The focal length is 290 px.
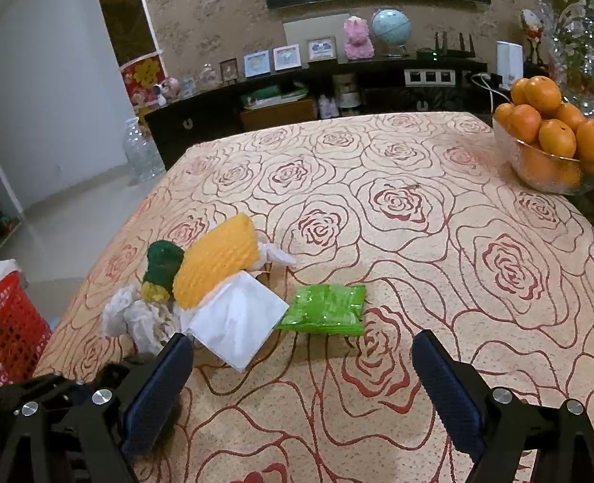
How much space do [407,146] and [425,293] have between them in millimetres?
290

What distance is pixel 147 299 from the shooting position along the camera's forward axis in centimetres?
20.8

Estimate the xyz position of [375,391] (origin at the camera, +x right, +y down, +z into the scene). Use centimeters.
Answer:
(4.9, 9.3, 16.1)

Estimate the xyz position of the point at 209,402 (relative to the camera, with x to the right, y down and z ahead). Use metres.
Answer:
(-0.061, 0.110, 0.175)

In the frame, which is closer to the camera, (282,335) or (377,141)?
(282,335)

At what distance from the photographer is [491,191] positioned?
29.4 centimetres

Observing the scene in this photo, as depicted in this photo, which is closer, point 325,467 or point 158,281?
point 325,467

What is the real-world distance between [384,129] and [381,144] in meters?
0.075

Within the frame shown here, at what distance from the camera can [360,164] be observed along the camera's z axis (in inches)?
15.53

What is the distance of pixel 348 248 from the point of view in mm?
268

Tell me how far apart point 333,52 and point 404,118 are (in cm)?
84.5

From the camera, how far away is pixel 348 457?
13.2cm

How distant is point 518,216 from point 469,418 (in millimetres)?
280

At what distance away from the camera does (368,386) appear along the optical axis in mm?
165

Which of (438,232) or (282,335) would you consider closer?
(282,335)

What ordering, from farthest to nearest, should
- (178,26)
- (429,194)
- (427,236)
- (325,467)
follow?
(178,26) > (429,194) > (427,236) > (325,467)

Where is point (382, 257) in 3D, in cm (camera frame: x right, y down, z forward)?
(7.5, 1.4, 25.1)

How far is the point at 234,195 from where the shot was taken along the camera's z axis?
0.394 meters

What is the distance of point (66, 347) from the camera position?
9.22 inches

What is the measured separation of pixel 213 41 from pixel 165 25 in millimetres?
363

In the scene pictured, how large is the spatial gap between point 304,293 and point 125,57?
6.959 ft

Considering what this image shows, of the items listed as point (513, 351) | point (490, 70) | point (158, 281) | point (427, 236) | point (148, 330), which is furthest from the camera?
point (490, 70)

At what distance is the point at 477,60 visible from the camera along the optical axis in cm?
98.2
